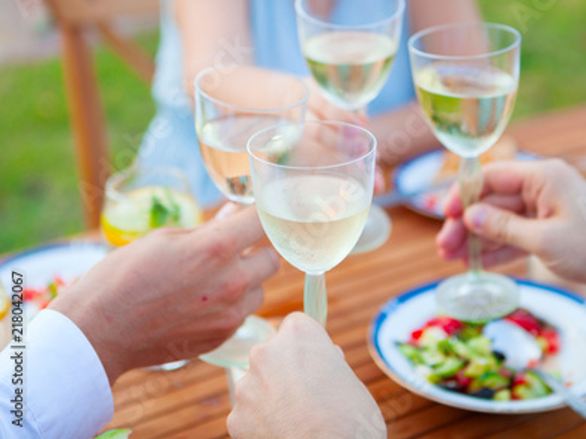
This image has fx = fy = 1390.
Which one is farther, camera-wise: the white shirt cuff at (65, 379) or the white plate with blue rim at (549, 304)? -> The white plate with blue rim.
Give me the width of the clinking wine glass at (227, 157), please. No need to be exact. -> 7 centimeters.
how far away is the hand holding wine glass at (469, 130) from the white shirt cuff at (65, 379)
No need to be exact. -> 32 centimeters.
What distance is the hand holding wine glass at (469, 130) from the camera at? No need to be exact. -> 96 centimeters.
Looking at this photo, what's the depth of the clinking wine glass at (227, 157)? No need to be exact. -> 92 centimeters.
